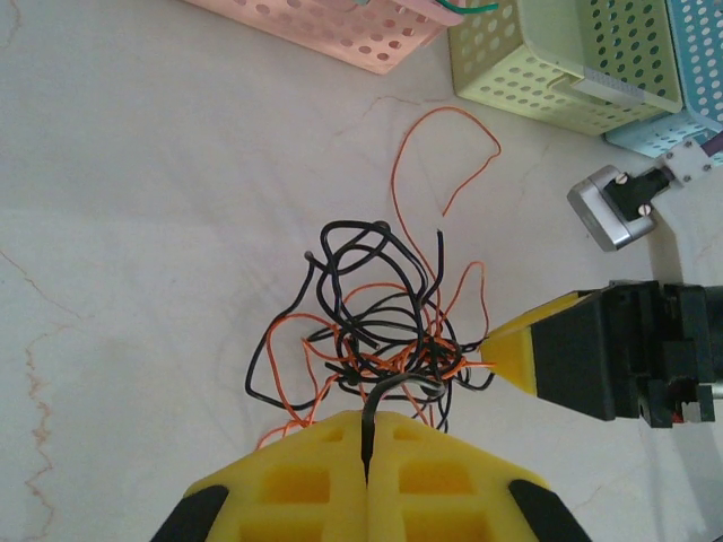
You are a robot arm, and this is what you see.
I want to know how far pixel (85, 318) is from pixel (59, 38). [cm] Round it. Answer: It comes to 15 centimeters.
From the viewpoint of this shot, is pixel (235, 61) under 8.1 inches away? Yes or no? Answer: No.
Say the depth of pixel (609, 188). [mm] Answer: Estimated at 219 millimeters.
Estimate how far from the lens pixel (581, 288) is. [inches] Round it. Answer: About 16 inches from the camera.
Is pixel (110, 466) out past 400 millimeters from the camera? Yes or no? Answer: No.
